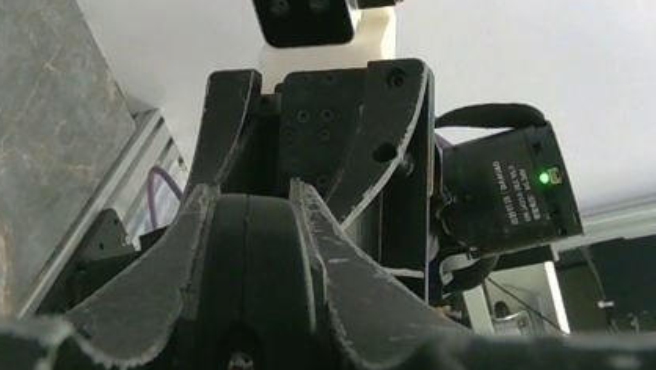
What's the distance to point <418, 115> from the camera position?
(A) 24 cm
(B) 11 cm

(A)

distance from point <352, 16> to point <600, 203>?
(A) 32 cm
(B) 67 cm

(B)

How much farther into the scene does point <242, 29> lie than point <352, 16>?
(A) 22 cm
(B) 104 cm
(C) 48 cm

(C)

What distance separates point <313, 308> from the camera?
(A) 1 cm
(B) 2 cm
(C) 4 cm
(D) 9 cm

(D)

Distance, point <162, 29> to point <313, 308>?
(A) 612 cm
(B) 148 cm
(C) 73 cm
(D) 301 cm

(C)

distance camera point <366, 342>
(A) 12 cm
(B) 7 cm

(B)

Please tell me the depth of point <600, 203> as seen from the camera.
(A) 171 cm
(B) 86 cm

(B)

